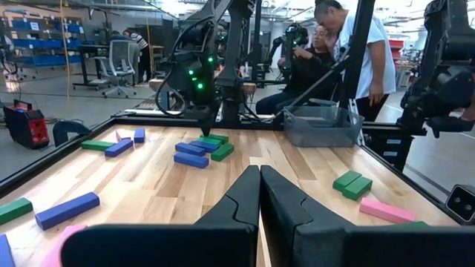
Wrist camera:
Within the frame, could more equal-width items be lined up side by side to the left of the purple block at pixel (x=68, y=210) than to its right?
No.
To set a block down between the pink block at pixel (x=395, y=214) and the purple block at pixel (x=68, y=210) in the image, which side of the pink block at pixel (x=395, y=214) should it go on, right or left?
Left.
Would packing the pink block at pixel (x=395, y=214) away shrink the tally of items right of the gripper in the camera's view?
Yes.
